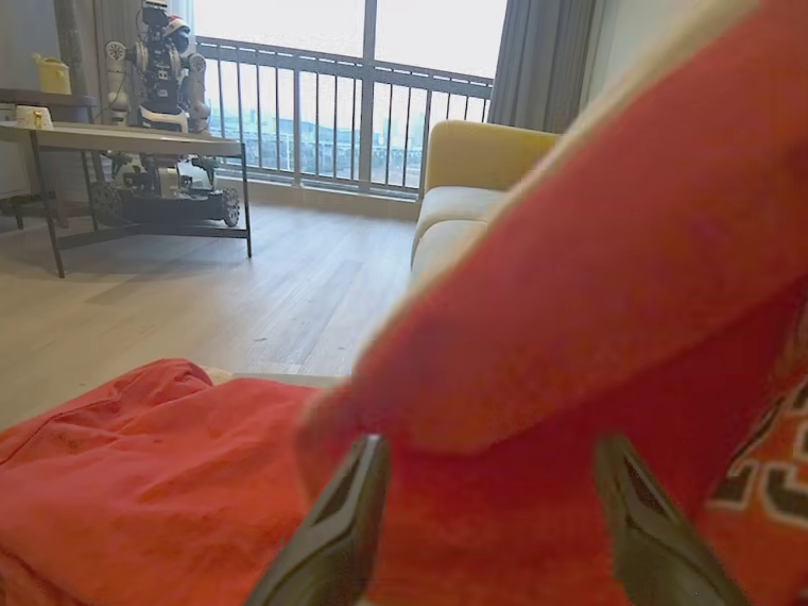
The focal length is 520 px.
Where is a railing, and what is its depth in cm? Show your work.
Pixel: (362, 104)
Opposite edges: (328, 185), (345, 57)
Span in the image = sqrt((345 - 328)**2 + (185 - 57)**2) = 129 px
Physical span ~ 73.7 cm
Distance from the camera = focal length * physical span / span in the image = 520 * 73.7 / 129 = 297.1 cm
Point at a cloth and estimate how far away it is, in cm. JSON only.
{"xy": [131, 506], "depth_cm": 22.8}
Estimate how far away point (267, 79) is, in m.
3.006
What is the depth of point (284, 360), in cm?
130.2
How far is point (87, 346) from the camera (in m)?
1.246
